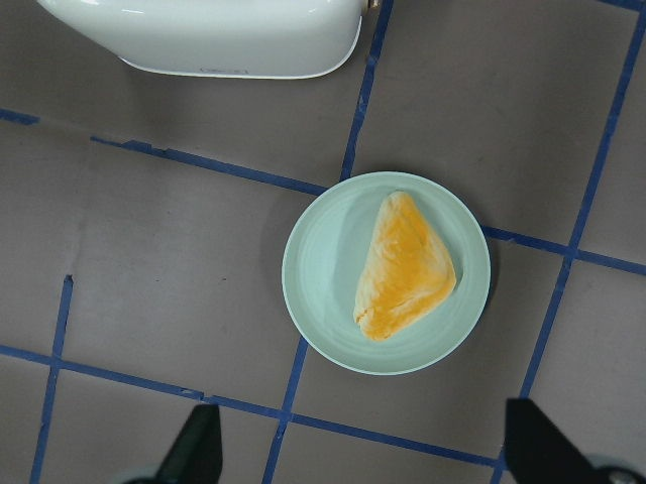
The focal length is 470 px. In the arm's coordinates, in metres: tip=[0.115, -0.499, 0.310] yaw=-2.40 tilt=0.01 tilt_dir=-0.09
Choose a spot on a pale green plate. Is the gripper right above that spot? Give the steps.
Pale green plate: pixel (324, 272)
Spot straight below the gripper: (341, 274)
Error right in the image ≈ -0.018 m
Error up in the image ≈ 0.003 m
Image right, in the arm's axes = (cos(yaw), sin(yaw)) = (cos(-2.40), sin(-2.40)) = (-0.737, -0.675)
Image up, in the arm's axes = (-sin(yaw), cos(yaw)) = (0.675, -0.737)
Move = error right · image right + error up · image up = -0.018 · (-0.737, -0.675) + 0.003 · (0.675, -0.737) = (0.015, 0.010) m
Goal = tip + move = (0.115, -0.499) + (0.015, 0.010) = (0.130, -0.489) m
Distance to move = √(0.015² + 0.010²) = 0.018 m
Lined up (within 0.02 m)? 0.018 < 0.02, so yes
